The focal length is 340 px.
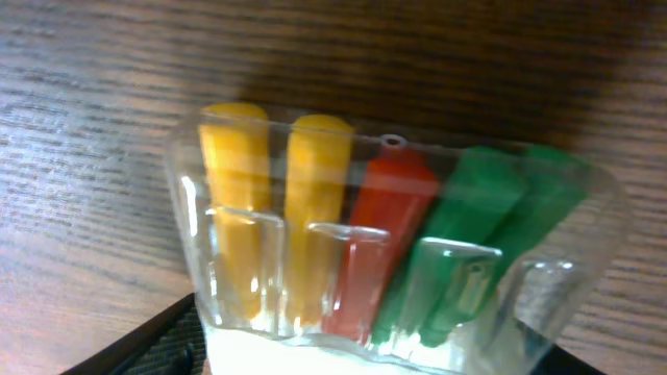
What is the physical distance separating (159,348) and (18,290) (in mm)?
86

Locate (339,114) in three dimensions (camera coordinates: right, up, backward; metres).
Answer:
(0.002, 0.014, -0.065)

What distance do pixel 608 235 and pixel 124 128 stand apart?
4.26 inches

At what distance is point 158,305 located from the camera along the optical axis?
0.112m

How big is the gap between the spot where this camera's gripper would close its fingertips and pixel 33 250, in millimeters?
91

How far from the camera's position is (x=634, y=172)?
0.215ft

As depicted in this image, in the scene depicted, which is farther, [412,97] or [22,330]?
[22,330]

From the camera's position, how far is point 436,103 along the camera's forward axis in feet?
0.202

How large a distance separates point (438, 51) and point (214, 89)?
0.136 feet

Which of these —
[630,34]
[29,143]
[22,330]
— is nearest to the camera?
[630,34]

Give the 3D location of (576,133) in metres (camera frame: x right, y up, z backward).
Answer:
(0.046, 0.010, -0.062)

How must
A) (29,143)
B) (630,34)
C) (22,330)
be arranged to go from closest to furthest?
1. (630,34)
2. (29,143)
3. (22,330)

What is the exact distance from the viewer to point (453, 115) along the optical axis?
0.205 feet

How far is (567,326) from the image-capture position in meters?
0.096

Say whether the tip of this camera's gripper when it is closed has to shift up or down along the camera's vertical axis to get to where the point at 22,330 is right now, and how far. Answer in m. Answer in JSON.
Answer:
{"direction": "down", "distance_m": 0.022}

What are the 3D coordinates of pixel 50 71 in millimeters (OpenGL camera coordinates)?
(-55, 23, -66)

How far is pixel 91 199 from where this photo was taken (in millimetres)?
86

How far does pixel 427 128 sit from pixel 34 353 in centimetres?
18.6

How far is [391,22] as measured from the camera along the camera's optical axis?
0.179 feet

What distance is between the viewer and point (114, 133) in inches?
2.87

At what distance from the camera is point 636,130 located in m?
0.061

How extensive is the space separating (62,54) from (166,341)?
61 millimetres

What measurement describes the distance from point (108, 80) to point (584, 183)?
96 mm

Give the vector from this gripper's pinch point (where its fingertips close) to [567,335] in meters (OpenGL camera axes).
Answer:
(0.070, -0.009, -0.004)

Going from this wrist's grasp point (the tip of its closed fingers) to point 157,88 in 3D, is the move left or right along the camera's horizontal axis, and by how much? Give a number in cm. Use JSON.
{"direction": "left", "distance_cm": 3.4}

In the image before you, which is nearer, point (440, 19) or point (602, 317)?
point (440, 19)

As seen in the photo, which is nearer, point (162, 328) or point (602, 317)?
point (162, 328)
